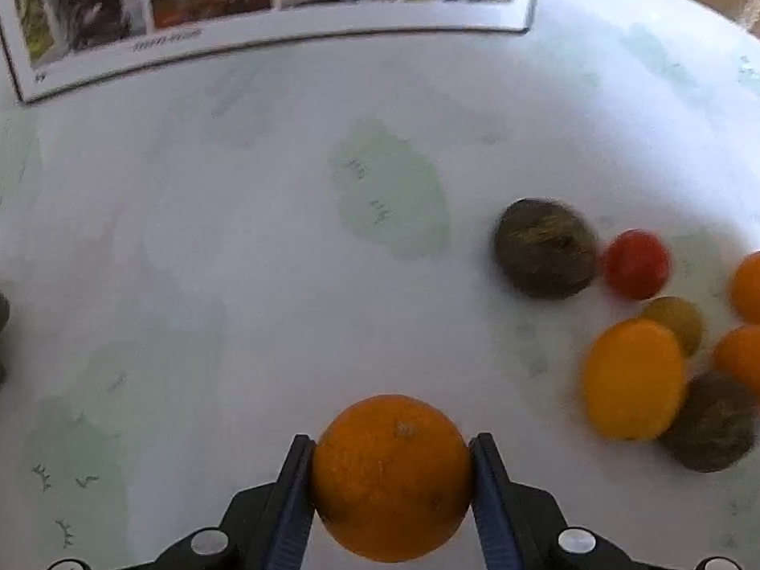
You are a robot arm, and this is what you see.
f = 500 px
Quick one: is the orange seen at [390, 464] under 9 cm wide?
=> Yes
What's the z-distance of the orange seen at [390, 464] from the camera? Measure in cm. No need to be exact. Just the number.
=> 10
